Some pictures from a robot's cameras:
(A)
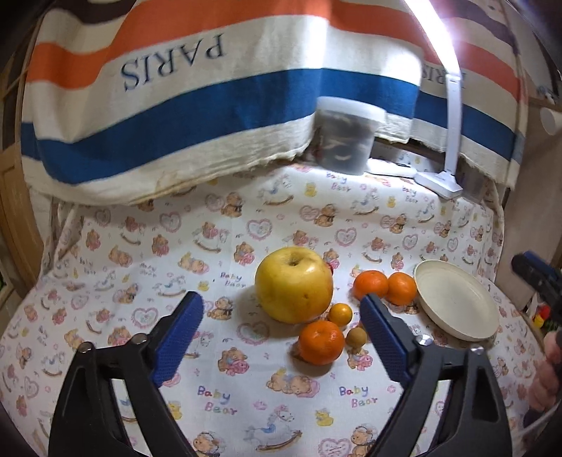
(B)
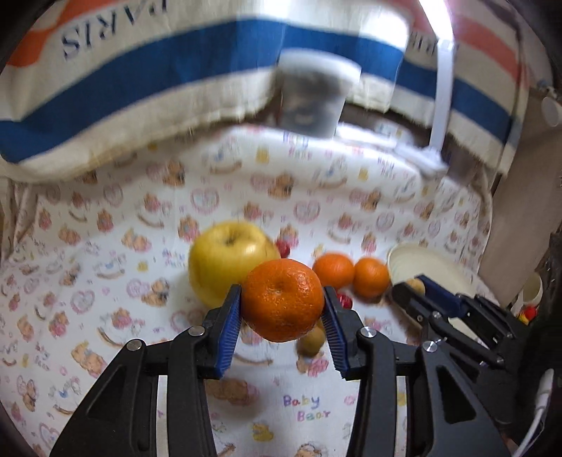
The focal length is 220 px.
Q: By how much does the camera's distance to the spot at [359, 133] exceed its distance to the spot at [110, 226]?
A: Estimated 5.1 cm.
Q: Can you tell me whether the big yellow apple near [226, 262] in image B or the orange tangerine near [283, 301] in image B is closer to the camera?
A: Closer: the orange tangerine
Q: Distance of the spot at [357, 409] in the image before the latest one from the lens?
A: Close to 14.3 cm.
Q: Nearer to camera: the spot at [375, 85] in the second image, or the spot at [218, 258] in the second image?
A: The spot at [218, 258] in the second image is nearer the lens.
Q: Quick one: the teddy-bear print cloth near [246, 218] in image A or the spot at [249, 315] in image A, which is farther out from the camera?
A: The teddy-bear print cloth near [246, 218] in image A is farther.
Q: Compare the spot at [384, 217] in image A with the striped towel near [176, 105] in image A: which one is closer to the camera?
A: Going with the striped towel near [176, 105] in image A.
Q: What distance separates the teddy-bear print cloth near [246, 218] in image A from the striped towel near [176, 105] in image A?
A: Roughly 17.8 cm.
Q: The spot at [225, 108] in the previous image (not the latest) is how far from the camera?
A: Roughly 20.2 cm.
